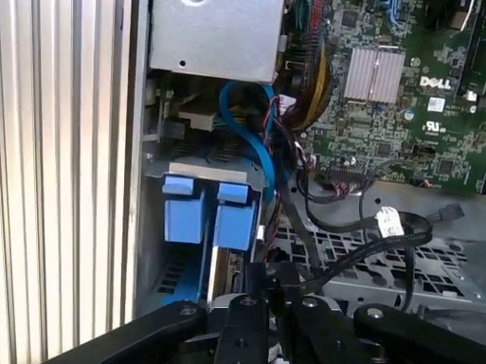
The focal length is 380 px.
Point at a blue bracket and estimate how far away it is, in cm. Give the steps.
Pixel: (234, 222)
Edge pixels: (217, 215), (253, 219)
Size in pixels = √((253 − 217)² + (219 − 215)²) = 36 px
Actual size ≈ 2.1 cm
Distance = focal length × actual size ÷ size in pixels = 380 × 2.1 ÷ 36 = 22.2 cm
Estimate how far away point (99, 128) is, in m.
0.374
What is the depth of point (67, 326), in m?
0.439
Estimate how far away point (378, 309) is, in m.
0.106
